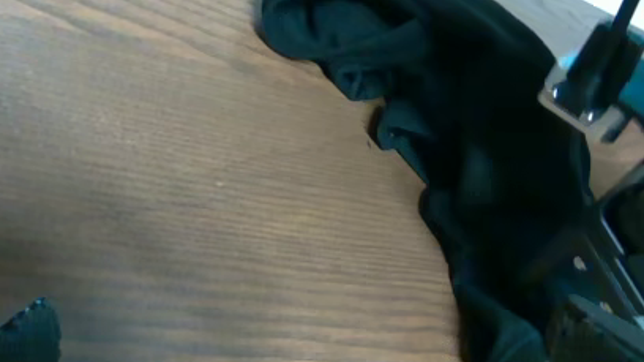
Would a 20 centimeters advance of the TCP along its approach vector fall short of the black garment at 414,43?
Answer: Yes
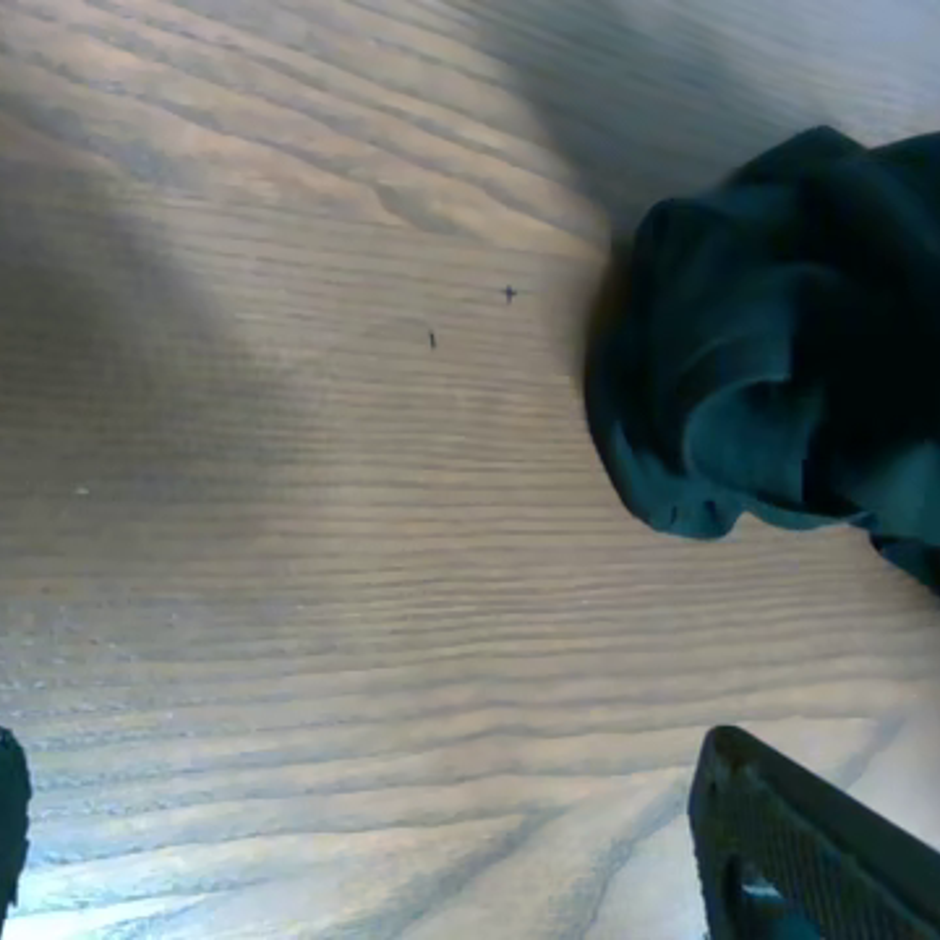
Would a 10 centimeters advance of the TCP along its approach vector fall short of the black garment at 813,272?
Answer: Yes
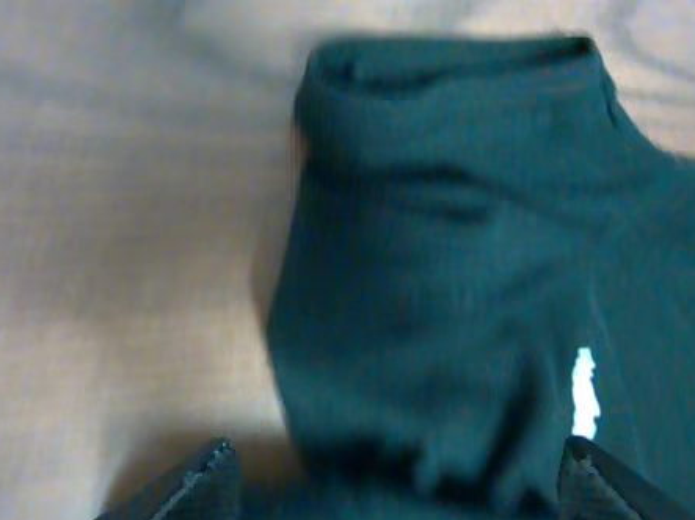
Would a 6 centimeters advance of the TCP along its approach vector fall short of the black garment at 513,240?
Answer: Yes
